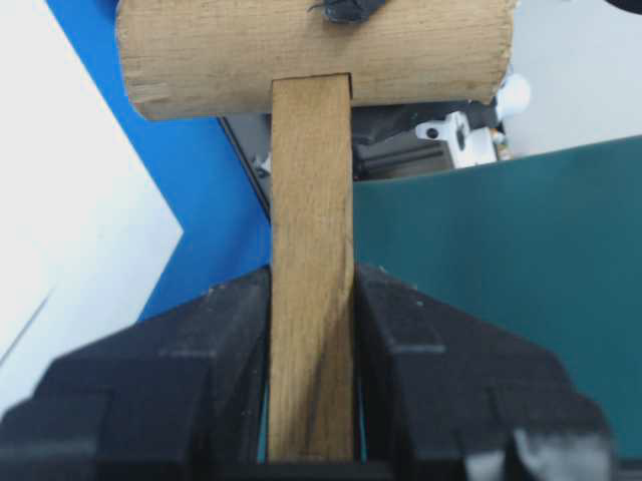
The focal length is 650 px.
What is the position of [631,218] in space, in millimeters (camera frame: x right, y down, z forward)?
(262, -26, 542)

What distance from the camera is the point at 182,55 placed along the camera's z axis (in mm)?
151

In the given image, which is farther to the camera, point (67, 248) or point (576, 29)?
point (576, 29)

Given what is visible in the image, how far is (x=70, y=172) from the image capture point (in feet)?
1.453

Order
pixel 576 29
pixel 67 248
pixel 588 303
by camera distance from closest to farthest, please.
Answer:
pixel 67 248, pixel 588 303, pixel 576 29

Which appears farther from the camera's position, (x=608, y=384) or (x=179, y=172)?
(x=179, y=172)

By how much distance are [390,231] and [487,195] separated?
9.7 cm

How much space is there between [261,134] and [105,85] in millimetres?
252

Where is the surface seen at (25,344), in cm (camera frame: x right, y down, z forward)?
(-17.0, 5.5, 38.1)

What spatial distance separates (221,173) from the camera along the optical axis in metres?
0.642

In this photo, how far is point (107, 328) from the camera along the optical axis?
1.470 ft

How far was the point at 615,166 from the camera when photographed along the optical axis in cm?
58.2

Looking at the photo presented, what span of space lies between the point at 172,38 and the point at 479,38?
7.1cm

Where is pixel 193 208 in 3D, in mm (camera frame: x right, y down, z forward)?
(-110, -37, 581)

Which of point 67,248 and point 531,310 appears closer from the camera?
point 67,248

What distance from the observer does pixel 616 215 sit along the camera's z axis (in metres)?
0.550

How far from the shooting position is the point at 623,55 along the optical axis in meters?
1.547

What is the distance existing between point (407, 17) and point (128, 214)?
0.383 m

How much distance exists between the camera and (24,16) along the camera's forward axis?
1.408 ft

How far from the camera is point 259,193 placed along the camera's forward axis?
2.325 ft

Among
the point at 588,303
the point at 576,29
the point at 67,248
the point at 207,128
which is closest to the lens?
the point at 67,248

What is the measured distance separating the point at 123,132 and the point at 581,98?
1405mm

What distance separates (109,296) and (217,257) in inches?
6.18
